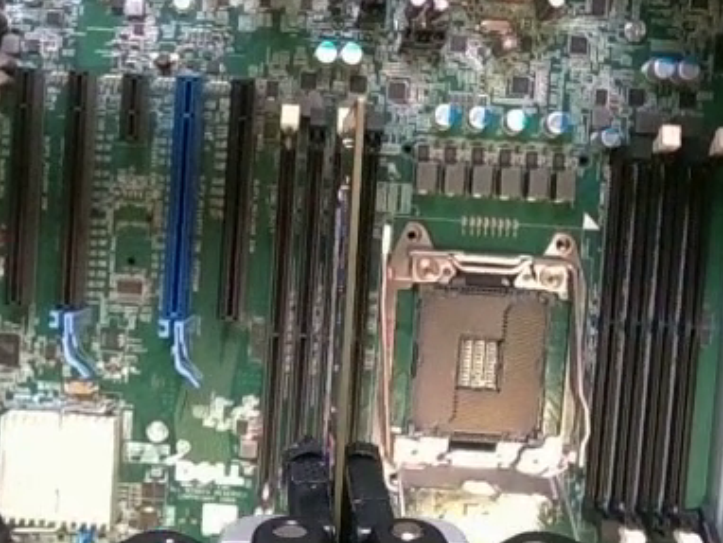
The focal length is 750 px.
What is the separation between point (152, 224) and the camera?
10.94 inches

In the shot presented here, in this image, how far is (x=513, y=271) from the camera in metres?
0.289

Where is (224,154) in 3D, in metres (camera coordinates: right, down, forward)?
(-0.052, -0.045, 0.279)

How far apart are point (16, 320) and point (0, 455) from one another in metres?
0.051

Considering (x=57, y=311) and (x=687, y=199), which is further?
(x=687, y=199)

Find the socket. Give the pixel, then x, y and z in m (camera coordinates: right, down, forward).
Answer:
(477, 358), at (0.043, 0.033, 0.290)

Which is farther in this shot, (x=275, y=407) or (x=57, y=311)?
(x=275, y=407)

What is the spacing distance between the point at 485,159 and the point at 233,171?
9.5 centimetres

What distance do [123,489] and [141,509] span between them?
10 millimetres

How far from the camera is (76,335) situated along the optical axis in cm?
27.0

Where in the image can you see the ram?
(345, 273)

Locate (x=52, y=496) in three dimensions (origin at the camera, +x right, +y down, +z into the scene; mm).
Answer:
(-116, 85, 269)

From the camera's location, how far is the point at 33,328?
276 millimetres

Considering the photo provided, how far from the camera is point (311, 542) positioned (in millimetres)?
109

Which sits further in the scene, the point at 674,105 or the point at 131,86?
the point at 674,105

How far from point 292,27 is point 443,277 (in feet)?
0.362

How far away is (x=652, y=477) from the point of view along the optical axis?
0.297 metres

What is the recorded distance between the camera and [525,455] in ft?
0.958

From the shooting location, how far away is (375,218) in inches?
11.24
